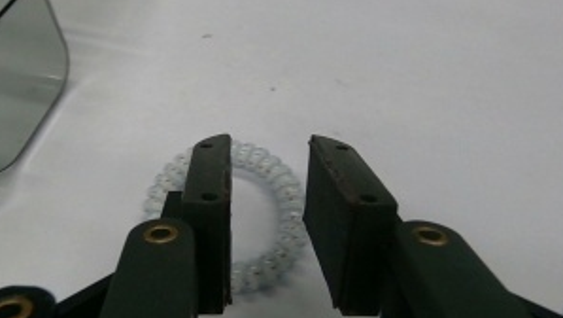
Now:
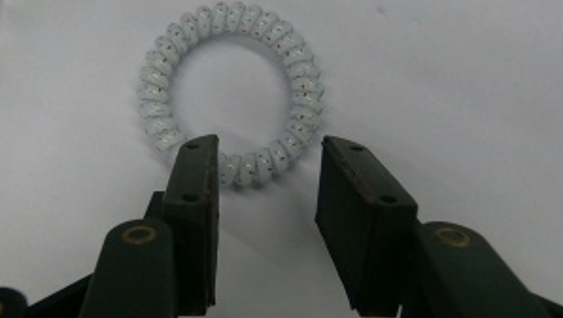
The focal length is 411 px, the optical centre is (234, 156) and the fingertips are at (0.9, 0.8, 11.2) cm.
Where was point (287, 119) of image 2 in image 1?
[280, 224]
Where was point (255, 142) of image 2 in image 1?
[257, 250]
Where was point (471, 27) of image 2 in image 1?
[410, 134]
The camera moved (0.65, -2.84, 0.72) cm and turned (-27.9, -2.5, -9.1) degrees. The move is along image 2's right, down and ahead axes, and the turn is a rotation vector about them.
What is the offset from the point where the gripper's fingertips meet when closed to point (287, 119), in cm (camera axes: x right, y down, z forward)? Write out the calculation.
Match in image 1: (280, 224)
Lens distortion: small
Corrected for the turn = (280, 224) rotated by (27.9, 2.5, 9.1) degrees = (305, 28)
Parallax in y = 28 − 119 = -91 px
Pixels from centre = 28 − 156 = -128 px
Depth = (focal length × move down − pixels from centre × move ahead) ÷ parallax = (411 × (-2.84) − (-128) × 0.72) ÷ (-91) = (-1167.24 − (-92.16)) ÷ (-91) = -1075.08 ÷ (-91) = 11.8 cm
Right of the camera = (x − centre x) × depth ÷ focal length = (287 − 234) × 11.8 ÷ 411 = 1.5 cm
Down from the camera = (y − centre y) × depth ÷ focal length = (119 − 156) × 11.8 ÷ 411 = -1.1 cm
From the fingertips = (right, down, depth) − fingertips = (1.5, -1.1, 11.8) − (0.9, 0.8, 11.2) = (0.6, -1.9, 0.6) cm
Is that point where the fingertips would close? maybe
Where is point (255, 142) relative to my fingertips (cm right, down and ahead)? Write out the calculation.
Match in image 1: (257, 250)
Lens distortion: small
Corrected for the turn = (257, 250) rotated by (27.9, 2.5, 9.1) degrees = (277, 51)
Parallax in y = 51 − 142 = -91 px
Pixels from centre = 51 − 156 = -105 px
Depth = (focal length × move down − pixels from centre × move ahead) ÷ parallax = (411 × (-2.84) − (-105) × 0.72) ÷ (-91) = (-1167.24 − (-75.6)) ÷ (-91) = -1091.64 ÷ (-91) = 12.0 cm
Right of the camera = (x − centre x) × depth ÷ focal length = (255 − 234) × 12.0 ÷ 411 = 0.6 cm
Down from the camera = (y − centre y) × depth ÷ focal length = (142 − 156) × 12.0 ÷ 411 = -0.4 cm
From the fingertips = (right, down, depth) − fingertips = (0.6, -0.4, 12.0) − (0.9, 0.8, 11.2) = (-0.3, -1.2, 0.8) cm
Is that point where the fingertips would close? maybe
